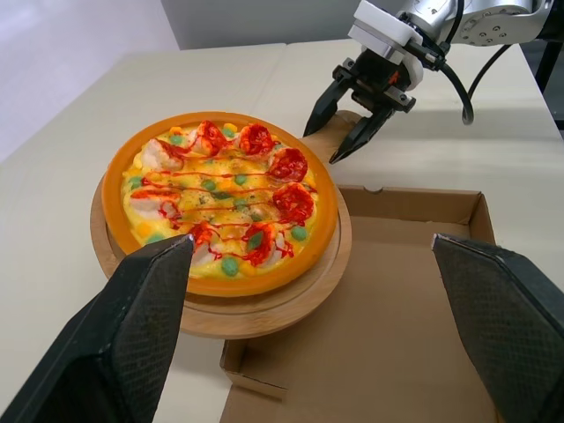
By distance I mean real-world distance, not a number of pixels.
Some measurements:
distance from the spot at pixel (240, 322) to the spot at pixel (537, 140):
39cm
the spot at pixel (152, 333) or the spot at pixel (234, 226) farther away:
the spot at pixel (234, 226)
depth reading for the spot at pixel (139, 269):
7cm
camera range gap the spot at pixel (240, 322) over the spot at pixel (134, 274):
14cm
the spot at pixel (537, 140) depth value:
39cm
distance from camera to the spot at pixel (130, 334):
6cm
